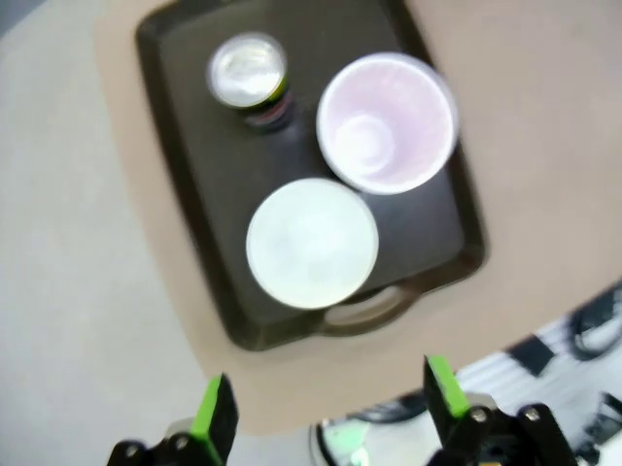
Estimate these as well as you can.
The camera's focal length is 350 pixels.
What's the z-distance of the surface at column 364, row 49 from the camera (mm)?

329 millimeters.

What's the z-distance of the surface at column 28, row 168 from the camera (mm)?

386 millimeters.

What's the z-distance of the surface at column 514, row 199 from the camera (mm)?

356 millimeters.

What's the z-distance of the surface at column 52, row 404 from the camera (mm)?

476 millimeters.

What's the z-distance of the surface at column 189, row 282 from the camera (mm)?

365 millimeters.

